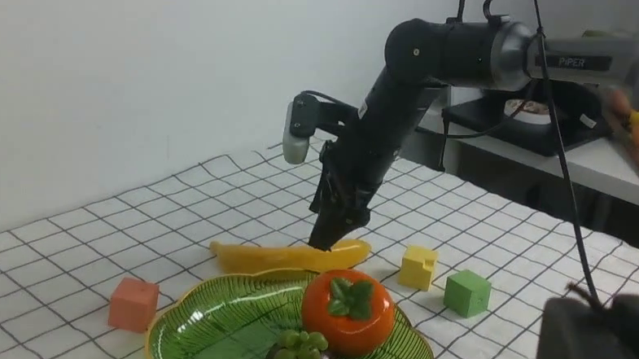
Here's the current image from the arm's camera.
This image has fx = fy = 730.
1. In this image, is the surface at (70, 219) over 0.52 m away from the camera?
A: Yes B: No
A: Yes
2. In this image, is the surface at (15, 265) over 0.4 m away from the camera?
A: Yes B: No
A: Yes
3. In this image, is the surface at (436, 207) over 2 m away from the camera?
A: No B: Yes
A: No
4. In this image, is the surface at (544, 126) over 0.7 m away from the camera?
A: Yes B: No
A: Yes
